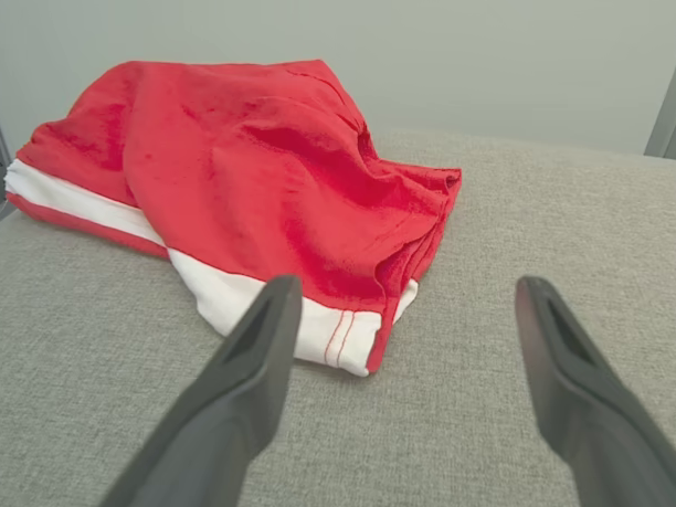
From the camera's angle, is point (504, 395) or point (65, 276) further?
point (65, 276)

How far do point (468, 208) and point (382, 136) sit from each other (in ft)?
0.428

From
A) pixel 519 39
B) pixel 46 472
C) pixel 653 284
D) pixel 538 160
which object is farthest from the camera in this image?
pixel 519 39

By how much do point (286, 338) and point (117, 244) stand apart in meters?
0.248

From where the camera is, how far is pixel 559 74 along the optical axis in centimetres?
68.5

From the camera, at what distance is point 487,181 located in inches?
14.34

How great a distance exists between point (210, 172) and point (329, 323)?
0.134 m

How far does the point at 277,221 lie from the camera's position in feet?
0.923

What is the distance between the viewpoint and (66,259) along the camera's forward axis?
303 mm

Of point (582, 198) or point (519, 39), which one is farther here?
point (519, 39)

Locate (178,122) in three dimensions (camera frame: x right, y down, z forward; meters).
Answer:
(-0.098, -0.082, 0.346)

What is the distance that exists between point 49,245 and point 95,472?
0.536ft

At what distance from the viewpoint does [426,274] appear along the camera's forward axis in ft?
0.915

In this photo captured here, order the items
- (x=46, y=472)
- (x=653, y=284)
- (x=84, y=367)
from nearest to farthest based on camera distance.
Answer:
1. (x=46, y=472)
2. (x=84, y=367)
3. (x=653, y=284)

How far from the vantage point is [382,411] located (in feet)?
0.695

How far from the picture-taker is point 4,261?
0.310 m

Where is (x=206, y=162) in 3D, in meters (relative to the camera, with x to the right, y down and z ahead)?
(-0.076, -0.054, 0.324)

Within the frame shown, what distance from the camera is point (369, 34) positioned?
698mm

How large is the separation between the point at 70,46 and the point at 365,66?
41.0cm

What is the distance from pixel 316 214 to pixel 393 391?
0.104 m

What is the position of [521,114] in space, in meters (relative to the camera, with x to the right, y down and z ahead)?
(0.256, -0.194, 0.721)

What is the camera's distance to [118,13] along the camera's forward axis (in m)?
0.737

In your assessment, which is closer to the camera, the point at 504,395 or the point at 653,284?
the point at 504,395
